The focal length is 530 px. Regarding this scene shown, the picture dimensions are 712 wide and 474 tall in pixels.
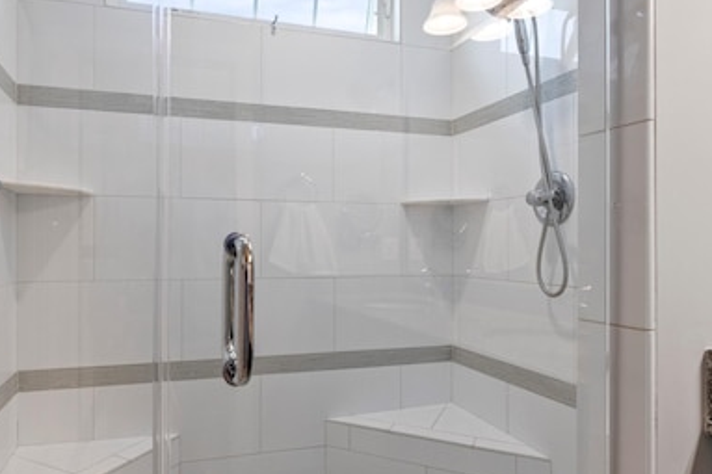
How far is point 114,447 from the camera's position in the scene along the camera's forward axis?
4.71 feet

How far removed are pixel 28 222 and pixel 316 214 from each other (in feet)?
2.83

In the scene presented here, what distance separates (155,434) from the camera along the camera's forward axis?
1.42 metres

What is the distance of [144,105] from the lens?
1.53 m

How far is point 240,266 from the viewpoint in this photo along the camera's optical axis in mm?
1223

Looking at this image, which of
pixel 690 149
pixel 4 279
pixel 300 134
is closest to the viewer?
pixel 690 149

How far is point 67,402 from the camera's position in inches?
57.0

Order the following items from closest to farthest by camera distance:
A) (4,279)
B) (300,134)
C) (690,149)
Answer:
(690,149), (4,279), (300,134)

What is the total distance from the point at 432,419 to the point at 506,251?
0.60m

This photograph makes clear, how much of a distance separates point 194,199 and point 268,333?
47cm

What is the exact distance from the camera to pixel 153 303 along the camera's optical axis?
1.45m

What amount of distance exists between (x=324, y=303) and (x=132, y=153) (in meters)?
0.76

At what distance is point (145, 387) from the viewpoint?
57.6 inches

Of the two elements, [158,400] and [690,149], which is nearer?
[690,149]

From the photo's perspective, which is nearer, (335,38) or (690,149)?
(690,149)

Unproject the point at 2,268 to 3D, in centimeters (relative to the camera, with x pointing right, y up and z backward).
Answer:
(-98, -9, -135)

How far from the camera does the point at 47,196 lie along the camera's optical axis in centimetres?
146

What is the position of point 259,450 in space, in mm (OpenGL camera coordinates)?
(-301, -652, -1571)

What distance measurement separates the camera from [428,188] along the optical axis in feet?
6.07

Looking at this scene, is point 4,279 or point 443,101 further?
point 443,101

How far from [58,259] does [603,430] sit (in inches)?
56.0

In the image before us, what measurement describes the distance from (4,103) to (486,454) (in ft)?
5.76

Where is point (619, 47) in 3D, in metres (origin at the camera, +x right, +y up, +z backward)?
(0.45, 0.33, -0.97)
